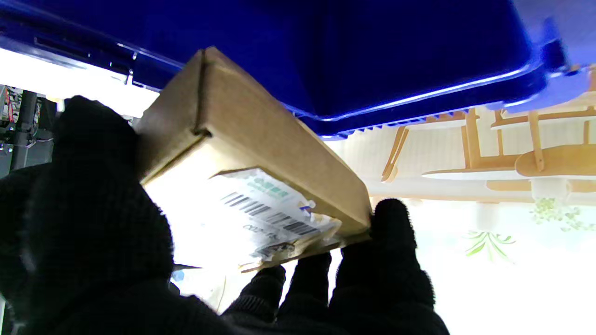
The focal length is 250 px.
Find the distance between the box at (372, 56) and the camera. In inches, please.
I'd estimate 8.6 inches.
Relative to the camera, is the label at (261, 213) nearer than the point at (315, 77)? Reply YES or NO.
YES
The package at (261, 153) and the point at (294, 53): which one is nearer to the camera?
The package at (261, 153) is closest.
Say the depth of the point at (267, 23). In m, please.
Somewhere near 0.217 metres.
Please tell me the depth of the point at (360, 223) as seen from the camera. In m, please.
Somewhere near 0.115 metres.
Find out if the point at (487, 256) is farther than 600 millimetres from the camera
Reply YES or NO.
NO
